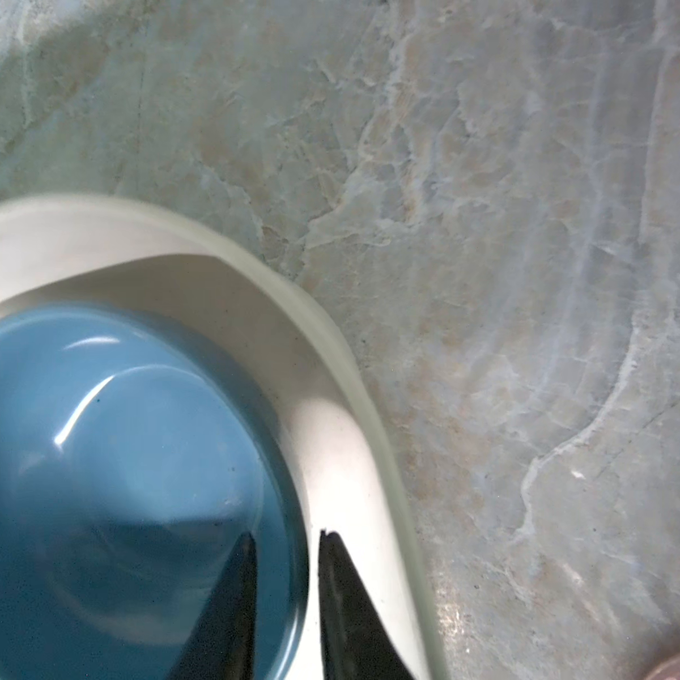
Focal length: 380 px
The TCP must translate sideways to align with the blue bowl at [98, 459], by 2.4 inches to the left.
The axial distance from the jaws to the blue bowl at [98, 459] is 1.4 inches.
